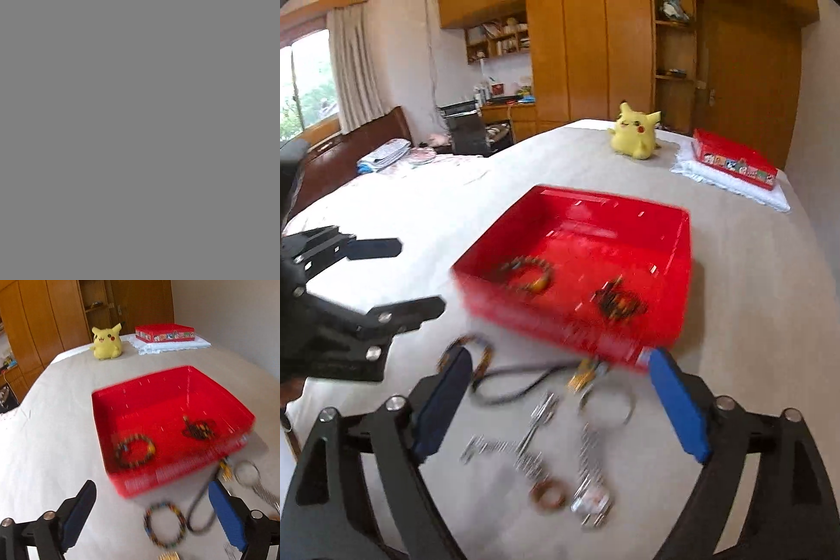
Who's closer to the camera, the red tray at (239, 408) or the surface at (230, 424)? The red tray at (239, 408)
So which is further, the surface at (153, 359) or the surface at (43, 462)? The surface at (153, 359)
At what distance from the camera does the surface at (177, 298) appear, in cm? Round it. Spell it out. One hundred ninety-nine centimetres
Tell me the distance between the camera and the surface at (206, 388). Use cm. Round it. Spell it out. Thirty-five centimetres
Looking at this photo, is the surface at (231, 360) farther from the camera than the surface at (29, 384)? No
